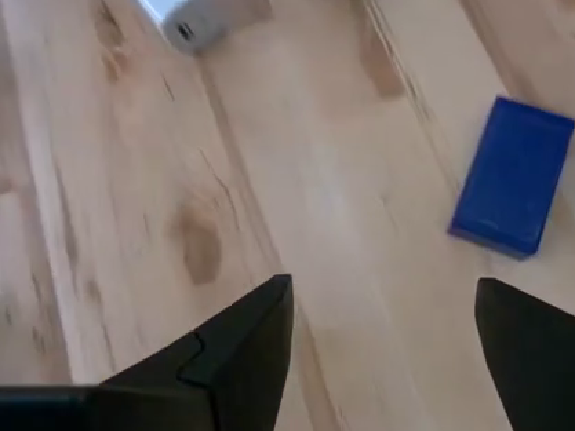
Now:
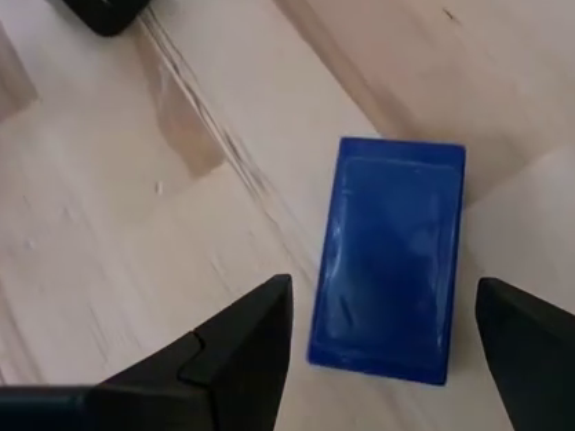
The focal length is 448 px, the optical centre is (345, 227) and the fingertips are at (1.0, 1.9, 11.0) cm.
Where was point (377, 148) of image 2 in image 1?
[519, 105]
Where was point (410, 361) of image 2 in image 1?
[520, 237]
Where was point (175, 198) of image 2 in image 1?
[365, 110]
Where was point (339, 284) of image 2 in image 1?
[476, 192]
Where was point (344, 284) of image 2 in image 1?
[479, 193]
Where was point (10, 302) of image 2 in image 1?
[239, 148]
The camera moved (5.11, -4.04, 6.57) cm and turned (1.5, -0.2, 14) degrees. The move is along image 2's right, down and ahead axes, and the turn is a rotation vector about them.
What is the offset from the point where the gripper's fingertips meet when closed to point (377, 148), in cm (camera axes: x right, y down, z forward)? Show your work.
In image 1: (519, 105)
Lens distortion: small
Corrected for the turn = (519, 105) rotated by (-1.5, 0.2, -14) degrees = (486, 79)
Shift in x = 486 − 377 = 109 px
Pixels from centre = 486 − 345 = 141 px
Depth = (focal length × move right − pixels from centre × move ahead) / shift = (448 × 5.11 − 141 × 6.57) / 109 = (2289.28 − 926.37) / 109 = 1362.91 / 109 = 12.5 cm
Right of the camera = (x − centre x) × depth / focal length = (377 − 345) × 12.5 / 448 = 0.9 cm
Down from the camera = (y − centre y) × depth / focal length = (148 − 227) × 12.5 / 448 = -2.2 cm
From the fingertips = (right, down, depth) − fingertips = (0.9, -2.2, 12.5) − (1.0, 1.9, 11.0) = (-0.1, -4.1, 1.5) cm
Would the fingertips close on that exact spot? no
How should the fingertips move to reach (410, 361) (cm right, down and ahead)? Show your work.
In image 1: (520, 237)
Lens distortion: small
Corrected for the turn = (520, 237) rotated by (-1.5, 0.2, -14) degrees = (520, 206)
Shift in y = 206 − 361 = -155 px
Pixels from centre = 206 − 227 = -21 px
Depth = (focal length × move down − pixels from centre × move ahead) / shift = (448 × (-4.04) − (-21) × 6.57) / (-155) = (-1809.92 − (-137.97)) / (-155) = -1671.95 / (-155) = 10.8 cm
Right of the camera = (x − centre x) × depth / focal length = (410 − 345) × 10.8 / 448 = 1.6 cm
Down from the camera = (y − centre y) × depth / focal length = (361 − 227) × 10.8 / 448 = 3.2 cm
From the fingertips = (right, down, depth) − fingertips = (1.6, 3.2, 10.8) − (1.0, 1.9, 11.0) = (0.6, 1.3, -0.2) cm
Would the fingertips close on that exact spot? maybe
